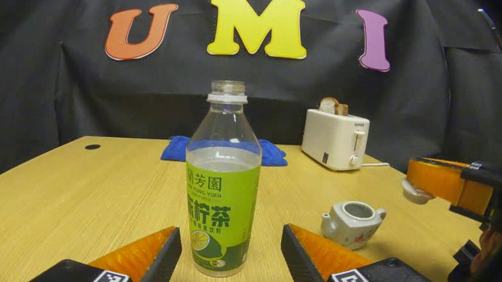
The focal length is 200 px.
Operator: will need to grip the uncapped bottle near x=223, y=194, how wide is it
I need it in cm. A rough figure will do. Use a full sentence.
Robot: To grasp the uncapped bottle near x=223, y=194, the gripper must open about 5 centimetres.
Operator: Need depth of the white toaster near x=335, y=137 from the camera. I need it in cm. A rough figure will do. Use a full sentence.
Robot: From the lens, the white toaster near x=335, y=137 is about 44 centimetres away.
Operator: Between the wooden table near x=77, y=201 and the uncapped bottle near x=223, y=194, which is nearer the lens? Use a full sentence.
Robot: Comparing the uncapped bottle near x=223, y=194 and the wooden table near x=77, y=201, the smaller distance from the camera belongs to the uncapped bottle.
